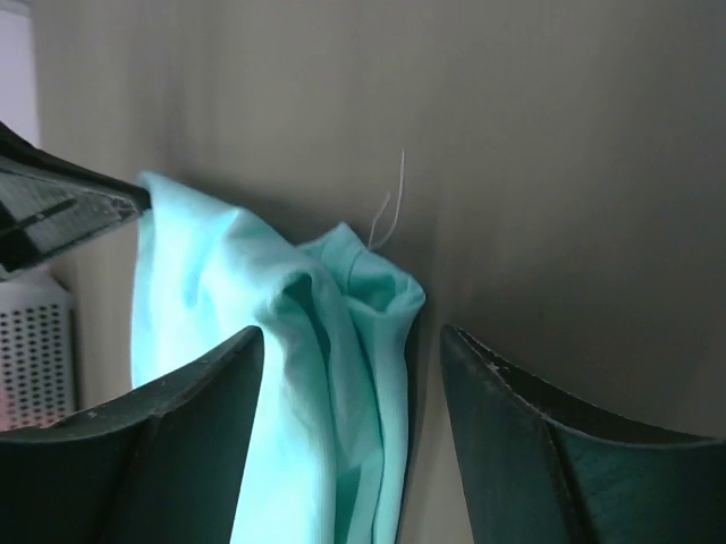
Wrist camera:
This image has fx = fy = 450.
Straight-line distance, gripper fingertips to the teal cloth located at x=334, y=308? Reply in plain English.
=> 1.3 cm, roughly.
